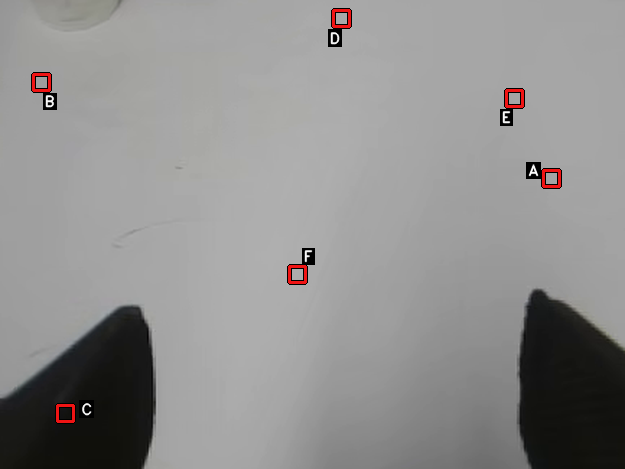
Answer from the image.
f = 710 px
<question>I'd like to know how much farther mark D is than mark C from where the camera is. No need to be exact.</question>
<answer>Roughly 374 mm farther from the camera.</answer>
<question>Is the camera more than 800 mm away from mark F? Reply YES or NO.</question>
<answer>NO</answer>
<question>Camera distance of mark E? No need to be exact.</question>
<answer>Its depth is about 425 mm.</answer>
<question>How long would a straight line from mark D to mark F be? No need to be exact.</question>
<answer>Looks like 192 mm.</answer>
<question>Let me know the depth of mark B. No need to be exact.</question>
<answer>That's 440 mm.</answer>
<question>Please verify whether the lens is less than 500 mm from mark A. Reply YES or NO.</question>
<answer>YES</answer>
